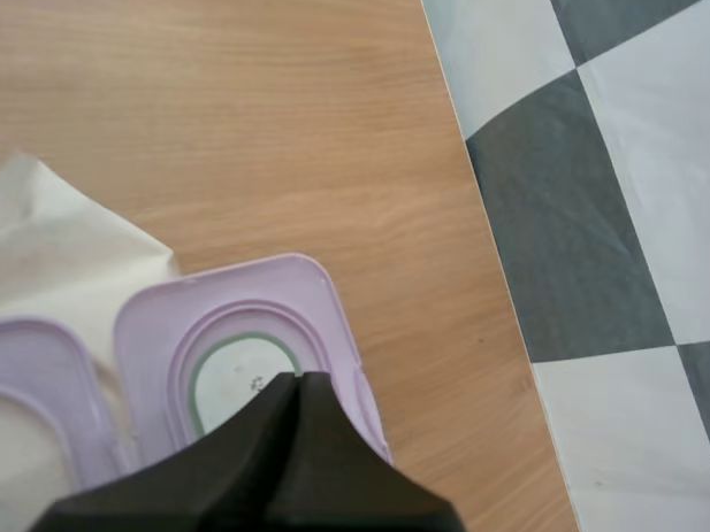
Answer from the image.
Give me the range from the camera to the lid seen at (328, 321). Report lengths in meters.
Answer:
0.140 m
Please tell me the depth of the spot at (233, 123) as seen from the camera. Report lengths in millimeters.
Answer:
220 mm
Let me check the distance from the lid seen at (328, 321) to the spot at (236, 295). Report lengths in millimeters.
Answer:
30 mm
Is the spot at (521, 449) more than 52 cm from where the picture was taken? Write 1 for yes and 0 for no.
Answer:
0
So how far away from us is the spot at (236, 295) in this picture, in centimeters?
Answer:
12.7 cm
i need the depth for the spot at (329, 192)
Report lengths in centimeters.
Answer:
23.8 cm
